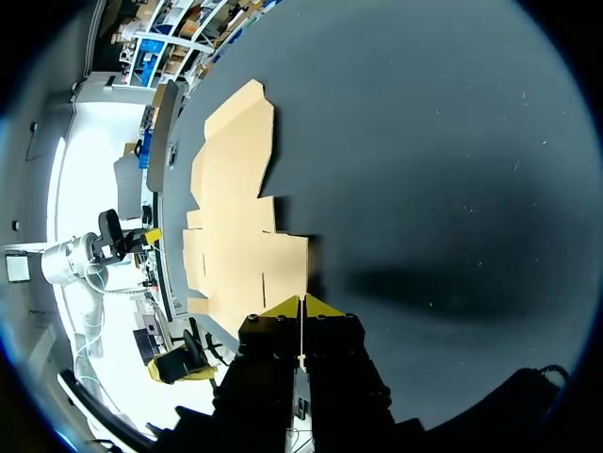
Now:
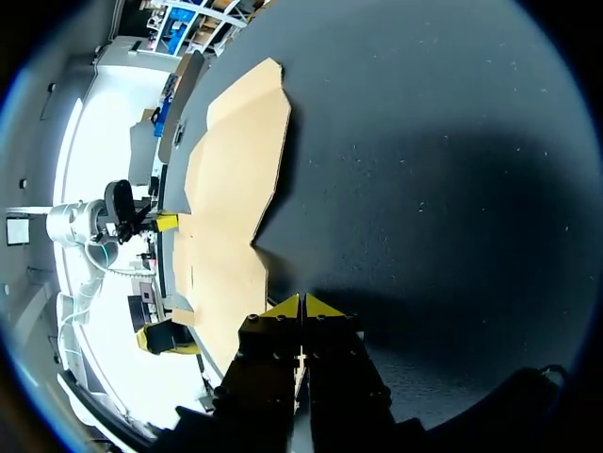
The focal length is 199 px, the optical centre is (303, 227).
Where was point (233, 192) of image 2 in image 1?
[238, 174]
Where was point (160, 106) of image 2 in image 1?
[141, 138]
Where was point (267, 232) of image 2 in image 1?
[267, 187]
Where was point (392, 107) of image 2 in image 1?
[328, 95]
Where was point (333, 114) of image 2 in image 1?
[298, 107]
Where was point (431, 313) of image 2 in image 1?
[372, 186]
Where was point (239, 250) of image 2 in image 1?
[248, 210]
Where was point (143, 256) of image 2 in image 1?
[144, 283]
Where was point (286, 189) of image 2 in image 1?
[277, 155]
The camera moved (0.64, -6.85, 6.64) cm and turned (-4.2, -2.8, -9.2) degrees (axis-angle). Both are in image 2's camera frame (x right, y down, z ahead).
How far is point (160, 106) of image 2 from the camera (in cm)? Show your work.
In image 1: (141, 138)
Lens distortion: too large to triangulate
Depth ≈ 148.6 cm
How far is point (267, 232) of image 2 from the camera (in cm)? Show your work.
In image 1: (267, 187)
Lens distortion: small
Corrected for the turn = (267, 187) rotated by (4.2, 2.8, 9.2) degrees = (284, 167)
Disparity in y = 167 - 232 = -65 px
Pixels from centre = 167 - 227 = -60 px
Depth = (focal length × move down - pixels from centre × move ahead) / disparity = (199 × (-6.85) - (-60) × 6.64) / (-65) = (-1363.15 - (-398.4)) / (-65) = -964.75 / (-65) = 14.8 cm
